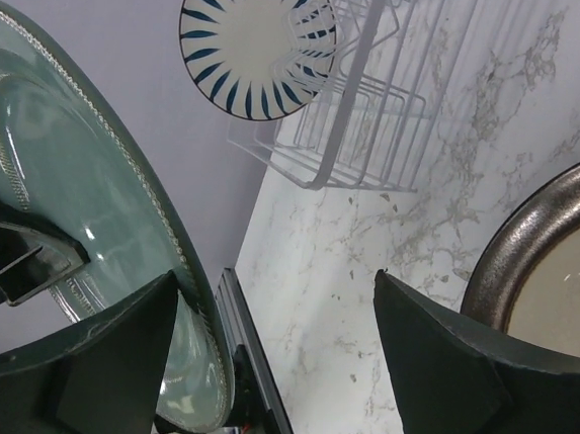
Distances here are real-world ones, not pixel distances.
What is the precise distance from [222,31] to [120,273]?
0.389 m

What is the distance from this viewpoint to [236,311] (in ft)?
2.385

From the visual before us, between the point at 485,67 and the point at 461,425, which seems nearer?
the point at 461,425

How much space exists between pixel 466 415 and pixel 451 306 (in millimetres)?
246

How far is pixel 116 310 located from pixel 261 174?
68.6cm

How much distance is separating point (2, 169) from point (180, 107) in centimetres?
47.6

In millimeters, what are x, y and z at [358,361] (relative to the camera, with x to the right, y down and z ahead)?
(68, 144, 390)

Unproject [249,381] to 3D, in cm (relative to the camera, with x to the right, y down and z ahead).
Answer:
(-6.2, 25.3, 59.7)

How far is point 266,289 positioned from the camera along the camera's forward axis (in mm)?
628

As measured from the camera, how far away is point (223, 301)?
81.5cm

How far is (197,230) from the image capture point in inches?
31.26

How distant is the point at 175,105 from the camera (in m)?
0.678

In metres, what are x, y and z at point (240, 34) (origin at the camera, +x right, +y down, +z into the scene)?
(-0.063, -0.232, 0.506)

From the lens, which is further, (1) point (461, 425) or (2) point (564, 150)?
(2) point (564, 150)

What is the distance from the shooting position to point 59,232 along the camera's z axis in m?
0.231

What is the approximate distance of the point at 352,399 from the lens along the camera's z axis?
0.388 meters

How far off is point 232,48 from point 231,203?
343mm

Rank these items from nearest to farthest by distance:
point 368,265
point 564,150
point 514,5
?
point 564,150 < point 514,5 < point 368,265

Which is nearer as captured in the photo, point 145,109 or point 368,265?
point 368,265

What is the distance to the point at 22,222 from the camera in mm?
235

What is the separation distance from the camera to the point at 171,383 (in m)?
0.199

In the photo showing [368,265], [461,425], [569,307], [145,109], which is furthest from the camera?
[145,109]
